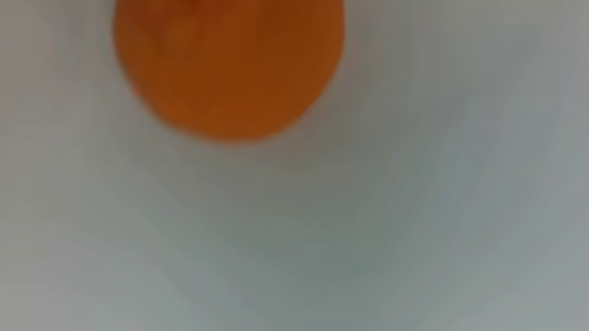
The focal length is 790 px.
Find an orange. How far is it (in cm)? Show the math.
Pixel: (229, 34)
Edge pixels: (114, 35), (343, 35)
Apparent span = 343 − 114 = 229 px
Real span ≈ 9.0 cm
Distance from the camera = focal length × real span ÷ apparent span = 790 × 9.0 ÷ 229 = 31.0 cm
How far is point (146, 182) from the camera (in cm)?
34.0
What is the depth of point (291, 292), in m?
0.343
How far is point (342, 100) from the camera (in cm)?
33.7
